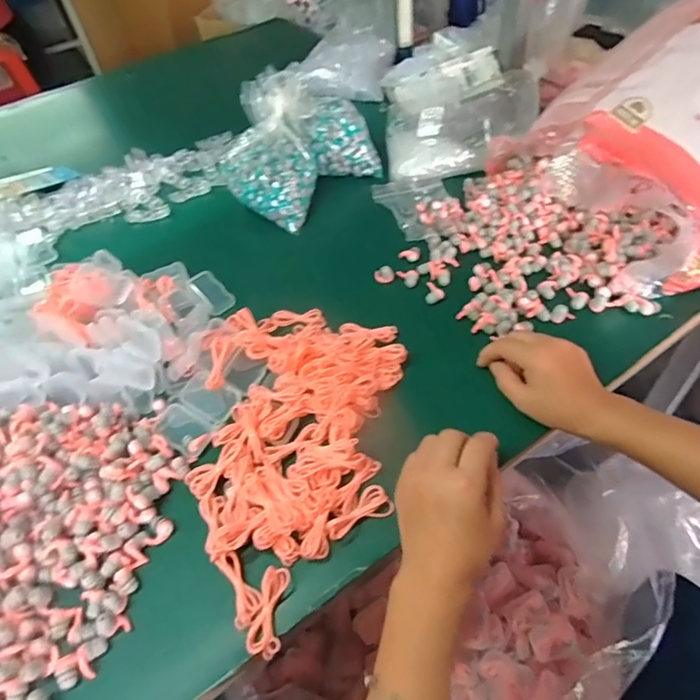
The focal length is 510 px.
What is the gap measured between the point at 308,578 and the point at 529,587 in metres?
0.40

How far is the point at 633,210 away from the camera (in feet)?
1.99

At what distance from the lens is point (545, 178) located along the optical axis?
62.8cm

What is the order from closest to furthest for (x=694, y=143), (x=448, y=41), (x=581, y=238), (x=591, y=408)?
(x=591, y=408) < (x=694, y=143) < (x=581, y=238) < (x=448, y=41)

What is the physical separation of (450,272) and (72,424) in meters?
0.43

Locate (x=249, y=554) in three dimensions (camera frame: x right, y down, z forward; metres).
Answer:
(-0.081, 0.164, 0.406)

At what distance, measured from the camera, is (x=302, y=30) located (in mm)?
1248

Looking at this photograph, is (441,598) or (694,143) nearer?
(441,598)

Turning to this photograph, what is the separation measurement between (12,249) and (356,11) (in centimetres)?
84.8

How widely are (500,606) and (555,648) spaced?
7.6 centimetres

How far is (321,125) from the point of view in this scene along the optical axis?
71.2cm

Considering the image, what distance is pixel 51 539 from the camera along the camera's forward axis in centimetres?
40.8

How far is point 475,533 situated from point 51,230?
2.281ft

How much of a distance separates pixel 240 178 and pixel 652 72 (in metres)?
0.49

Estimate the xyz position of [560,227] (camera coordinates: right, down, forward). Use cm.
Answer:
(25.8, -15.0, 61.9)

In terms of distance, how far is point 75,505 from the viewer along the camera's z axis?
0.41 m

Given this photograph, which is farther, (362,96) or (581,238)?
(362,96)

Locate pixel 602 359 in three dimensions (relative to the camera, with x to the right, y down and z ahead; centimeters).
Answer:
(27.2, 1.0, 54.5)

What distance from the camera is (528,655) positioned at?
2.054ft

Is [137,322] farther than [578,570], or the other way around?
[578,570]

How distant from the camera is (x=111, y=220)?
2.442ft

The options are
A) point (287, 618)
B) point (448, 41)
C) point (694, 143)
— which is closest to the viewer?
point (287, 618)

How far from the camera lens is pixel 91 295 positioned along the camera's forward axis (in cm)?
54.2
